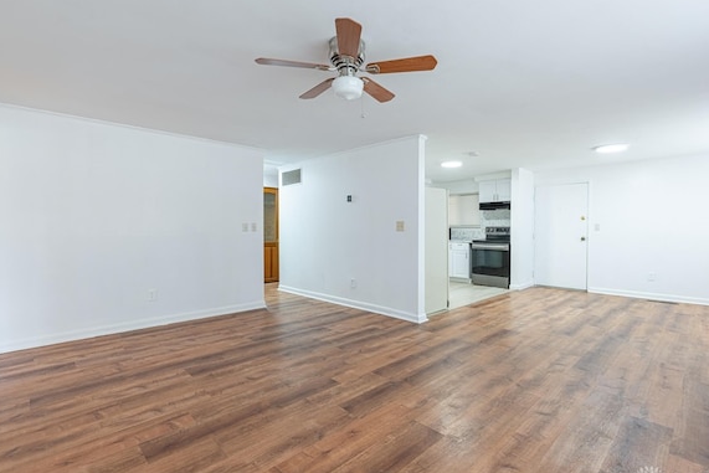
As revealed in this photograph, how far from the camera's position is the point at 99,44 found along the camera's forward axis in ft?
7.35

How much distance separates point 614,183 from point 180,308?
7.30 meters

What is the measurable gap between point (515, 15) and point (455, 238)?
22.6ft

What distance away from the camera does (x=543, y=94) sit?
285 centimetres

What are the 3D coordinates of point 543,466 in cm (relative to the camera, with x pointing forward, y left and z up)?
(166, -97, -117)

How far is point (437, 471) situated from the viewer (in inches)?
65.5

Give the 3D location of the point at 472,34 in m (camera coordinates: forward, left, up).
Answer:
(1.98, -0.72, 1.23)

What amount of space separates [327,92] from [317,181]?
2904 millimetres

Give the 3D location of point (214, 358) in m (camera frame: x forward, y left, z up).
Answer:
(3.21, 1.30, -1.14)

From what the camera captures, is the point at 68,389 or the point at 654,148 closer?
the point at 68,389

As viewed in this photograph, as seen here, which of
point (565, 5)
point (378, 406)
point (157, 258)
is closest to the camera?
point (565, 5)

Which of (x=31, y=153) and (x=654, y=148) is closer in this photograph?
(x=31, y=153)

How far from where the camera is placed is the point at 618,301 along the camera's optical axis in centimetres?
530

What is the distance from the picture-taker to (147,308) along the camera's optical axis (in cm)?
424

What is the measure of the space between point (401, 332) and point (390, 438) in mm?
2013

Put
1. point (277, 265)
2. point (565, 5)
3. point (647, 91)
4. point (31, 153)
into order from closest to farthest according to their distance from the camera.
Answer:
point (565, 5), point (647, 91), point (31, 153), point (277, 265)

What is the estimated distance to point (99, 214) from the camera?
394 cm

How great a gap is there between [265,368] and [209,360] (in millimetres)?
592

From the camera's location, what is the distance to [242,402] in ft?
7.80

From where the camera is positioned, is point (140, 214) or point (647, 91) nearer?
point (647, 91)

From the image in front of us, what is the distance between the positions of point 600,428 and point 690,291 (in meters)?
4.94

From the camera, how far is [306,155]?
5.56 m

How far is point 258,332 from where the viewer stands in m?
3.98
